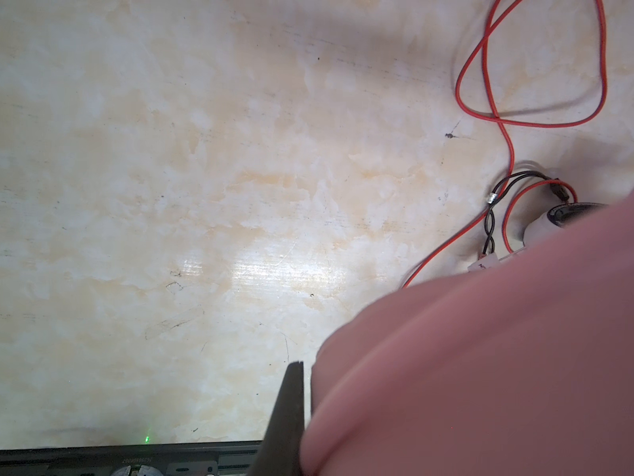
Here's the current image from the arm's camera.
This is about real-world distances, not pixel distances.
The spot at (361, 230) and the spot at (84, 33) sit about 26.7 cm from each other.
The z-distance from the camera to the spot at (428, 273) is 31.8 cm.
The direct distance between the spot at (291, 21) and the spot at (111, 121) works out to 15.9 cm.
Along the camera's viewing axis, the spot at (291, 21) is 19.8 cm out.
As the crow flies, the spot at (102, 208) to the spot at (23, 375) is 20.6 cm.
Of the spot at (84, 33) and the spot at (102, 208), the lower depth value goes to the spot at (84, 33).
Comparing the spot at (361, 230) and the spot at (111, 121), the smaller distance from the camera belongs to the spot at (111, 121).
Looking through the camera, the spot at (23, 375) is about 27.5 cm away.
